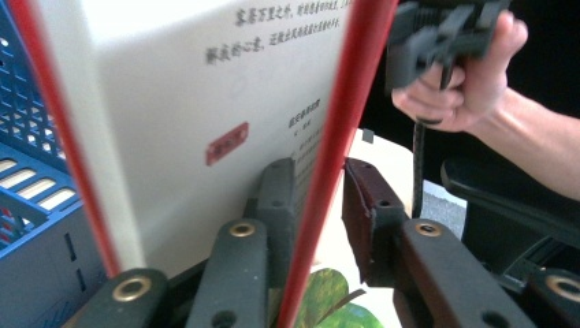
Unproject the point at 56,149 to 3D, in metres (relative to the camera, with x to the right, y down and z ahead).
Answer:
(-0.217, -0.013, 0.275)

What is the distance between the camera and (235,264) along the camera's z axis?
6.0cm

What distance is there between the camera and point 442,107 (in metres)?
0.255

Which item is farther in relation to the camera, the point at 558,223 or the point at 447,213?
the point at 447,213

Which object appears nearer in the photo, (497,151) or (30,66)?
(30,66)

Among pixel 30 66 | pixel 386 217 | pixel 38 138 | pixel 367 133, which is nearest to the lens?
pixel 386 217

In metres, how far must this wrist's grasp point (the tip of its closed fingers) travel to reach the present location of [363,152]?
0.385

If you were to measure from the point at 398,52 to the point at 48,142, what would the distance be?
1.025ft

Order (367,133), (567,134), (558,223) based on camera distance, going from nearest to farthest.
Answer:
(567,134) → (558,223) → (367,133)

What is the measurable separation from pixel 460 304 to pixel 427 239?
0.69 inches

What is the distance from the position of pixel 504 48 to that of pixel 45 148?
1.311 feet

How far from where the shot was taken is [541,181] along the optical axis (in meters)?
0.357

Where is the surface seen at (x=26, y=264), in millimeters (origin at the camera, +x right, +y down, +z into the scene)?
(-134, 52, 150)

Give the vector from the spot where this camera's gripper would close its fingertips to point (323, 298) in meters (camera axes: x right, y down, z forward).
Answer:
(0.018, 0.104, 0.130)

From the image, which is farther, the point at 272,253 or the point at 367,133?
the point at 367,133

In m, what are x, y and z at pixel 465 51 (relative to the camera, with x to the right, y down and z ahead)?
(0.108, -0.069, 0.180)

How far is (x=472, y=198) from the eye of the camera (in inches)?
15.23

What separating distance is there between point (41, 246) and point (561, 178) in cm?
47.9

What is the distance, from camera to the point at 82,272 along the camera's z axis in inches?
7.59

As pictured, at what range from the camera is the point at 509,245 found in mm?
403

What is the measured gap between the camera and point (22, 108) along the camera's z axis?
0.264 meters

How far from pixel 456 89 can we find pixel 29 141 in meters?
0.400

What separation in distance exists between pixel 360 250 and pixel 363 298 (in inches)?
7.63

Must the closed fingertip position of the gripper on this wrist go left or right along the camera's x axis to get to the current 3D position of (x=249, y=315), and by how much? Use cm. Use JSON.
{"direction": "left", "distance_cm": 1.7}

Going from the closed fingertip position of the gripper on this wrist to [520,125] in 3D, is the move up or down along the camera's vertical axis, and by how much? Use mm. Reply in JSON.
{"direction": "up", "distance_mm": 46}

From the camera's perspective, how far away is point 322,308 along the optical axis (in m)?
0.235

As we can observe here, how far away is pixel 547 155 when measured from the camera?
0.316 metres
